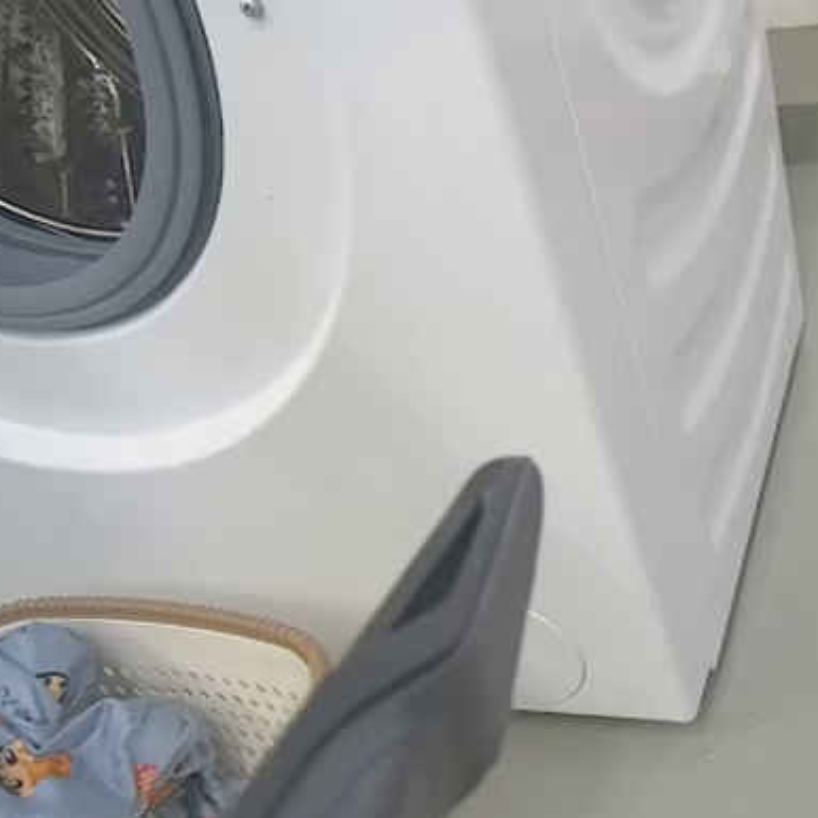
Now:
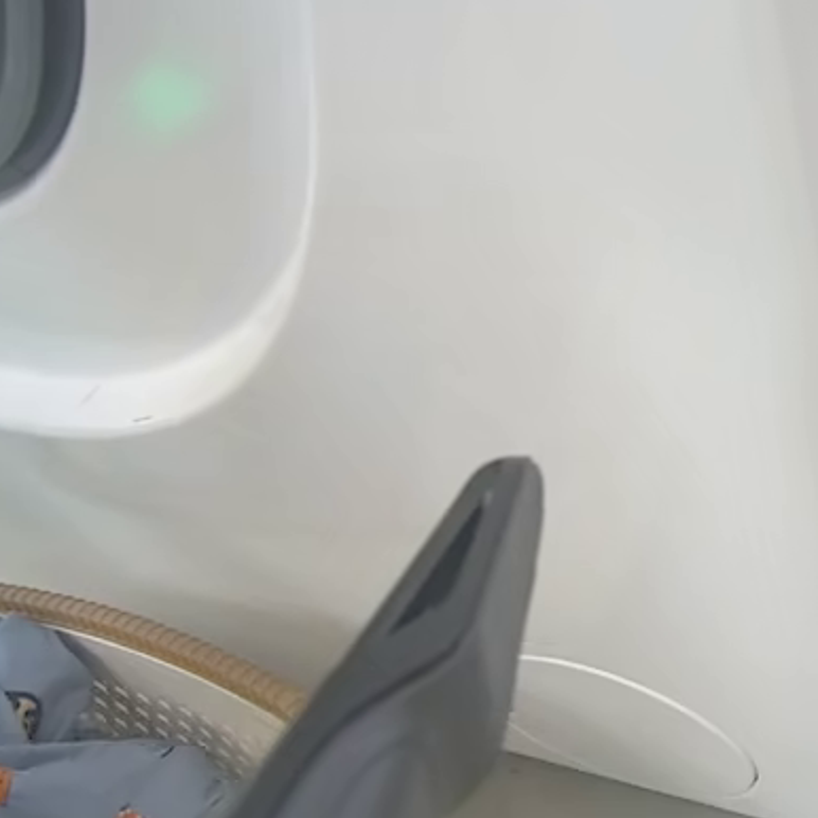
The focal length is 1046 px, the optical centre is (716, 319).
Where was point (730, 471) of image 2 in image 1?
[545, 432]
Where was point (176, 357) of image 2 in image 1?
[227, 411]
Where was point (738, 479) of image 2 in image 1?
[550, 436]
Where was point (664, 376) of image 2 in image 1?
[510, 379]
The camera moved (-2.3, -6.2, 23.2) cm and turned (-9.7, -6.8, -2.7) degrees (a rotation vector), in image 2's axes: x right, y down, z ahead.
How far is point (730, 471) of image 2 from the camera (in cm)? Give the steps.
Match in image 1: (545, 432)
Lens distortion: small
Corrected for the turn = (545, 432) rotated by (9.7, 6.8, 2.7) degrees = (670, 249)
Disparity in y = 249 − 471 = -222 px
Pixels from centre = 249 − 319 = -70 px
Depth = (focal length × move down − pixels from centre × move ahead) ÷ disparity = (1046 × (-6.2) − (-70) × 23.2) ÷ (-222) = (-6485.2 − (-1624)) ÷ (-222) = -4861.2 ÷ (-222) = 21.9 cm
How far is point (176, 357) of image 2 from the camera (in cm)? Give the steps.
Match in image 1: (227, 411)
Lens distortion: small
Corrected for the turn = (227, 411) rotated by (9.7, 6.8, 2.7) degrees = (371, 214)
Disparity in x = 371 − 176 = 195 px
Pixels from centre = 371 − 716 = -345 px
Depth = (focal length × move right − pixels from centre × move ahead) ÷ disparity = (1046 × (-2.3) − (-345) × 23.2) ÷ 195 = (-2405.8 − (-8004)) ÷ 195 = 5598.2 ÷ 195 = 28.7 cm
